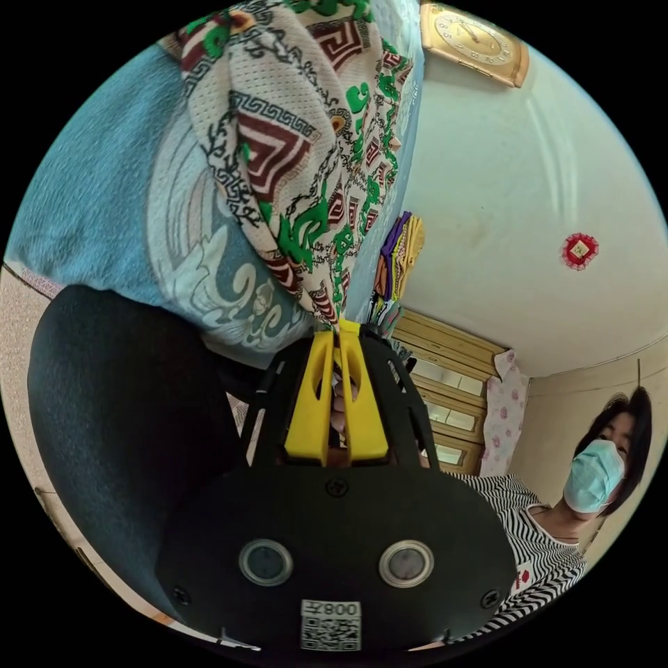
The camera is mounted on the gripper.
In terms of distance to the camera, between the point at (403,337) and the point at (499,311) the larger belongs to the point at (403,337).
Along the camera's viewing axis, the point at (307,408) is 7.6cm out.
The depth gap between the point at (275,427) and the farther point at (501,364) is 160.9cm.
The point at (264,458) has a depth from the camera of 5.7cm.
From the viewpoint of this photo, the point at (392,432) is 6.6cm away.
